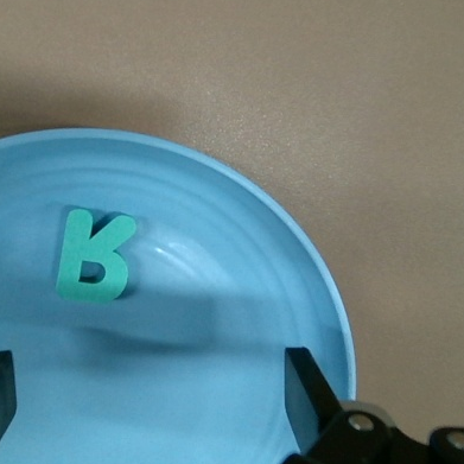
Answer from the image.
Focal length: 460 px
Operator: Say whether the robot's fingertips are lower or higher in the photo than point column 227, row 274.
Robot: Lower.
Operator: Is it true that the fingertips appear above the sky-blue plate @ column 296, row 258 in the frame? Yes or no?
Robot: No.
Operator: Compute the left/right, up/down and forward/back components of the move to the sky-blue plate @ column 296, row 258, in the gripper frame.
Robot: 0.053 metres right, 0.033 metres up, 0.008 metres forward.
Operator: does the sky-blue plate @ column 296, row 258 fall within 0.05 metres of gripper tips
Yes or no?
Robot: No.
